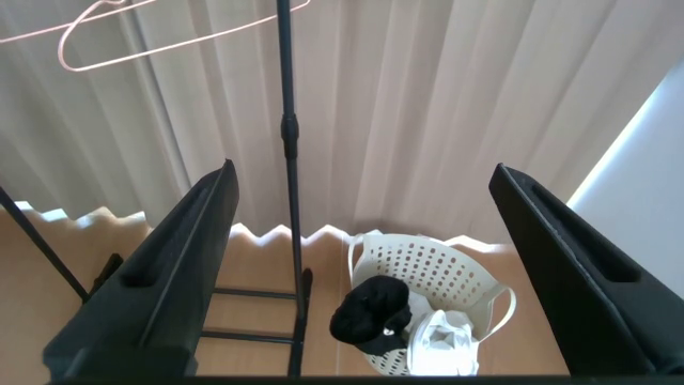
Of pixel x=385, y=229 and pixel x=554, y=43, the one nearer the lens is pixel x=554, y=43.
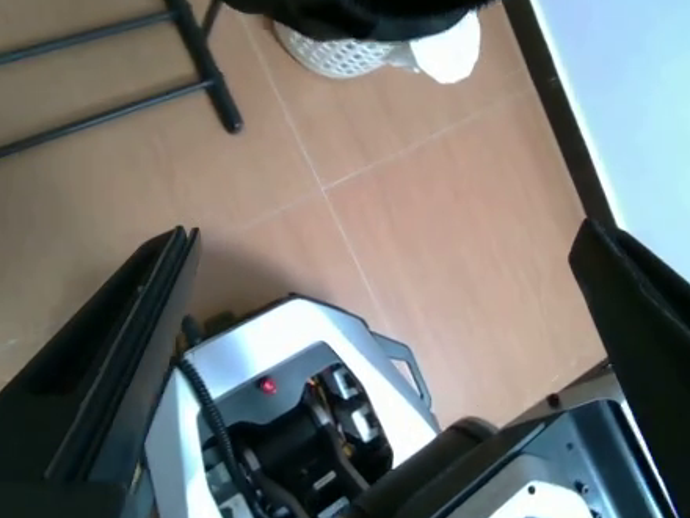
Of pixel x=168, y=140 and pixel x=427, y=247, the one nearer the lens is pixel x=168, y=140.
